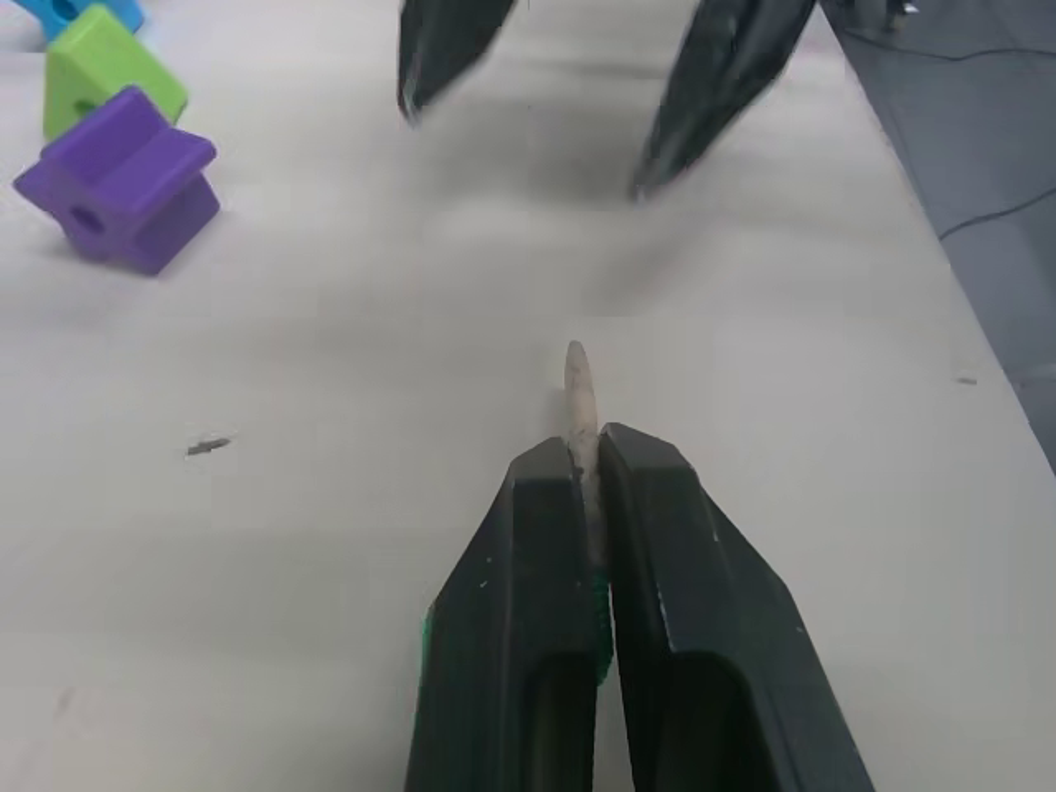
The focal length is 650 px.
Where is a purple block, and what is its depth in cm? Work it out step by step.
Position in the image: (122, 185)
Edge pixels: (71, 241), (178, 131)
Span in pixels = √((178 − 71)² + (241 − 131)²) = 153 px
Real span ≈ 3.5 cm
Depth = focal length × real span ÷ span in pixels = 650 × 3.5 ÷ 153 = 14.9 cm
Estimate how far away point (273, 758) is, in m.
0.089
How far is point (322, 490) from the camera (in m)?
0.116
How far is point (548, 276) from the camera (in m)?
0.155
